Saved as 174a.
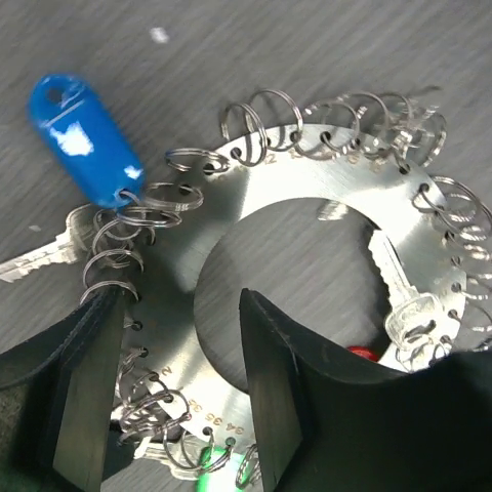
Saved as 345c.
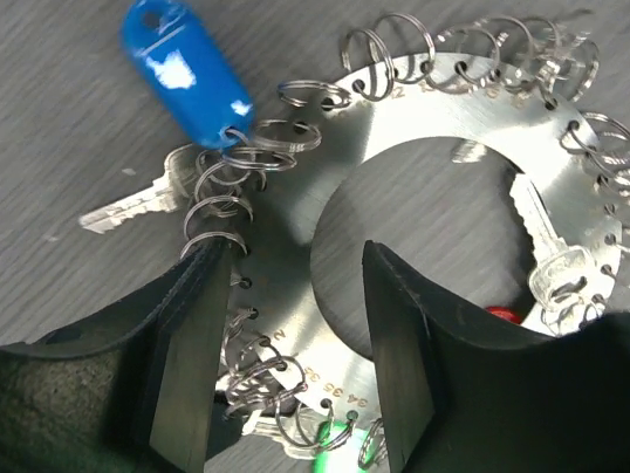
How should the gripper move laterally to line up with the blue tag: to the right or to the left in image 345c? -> left
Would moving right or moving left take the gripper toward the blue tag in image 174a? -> left
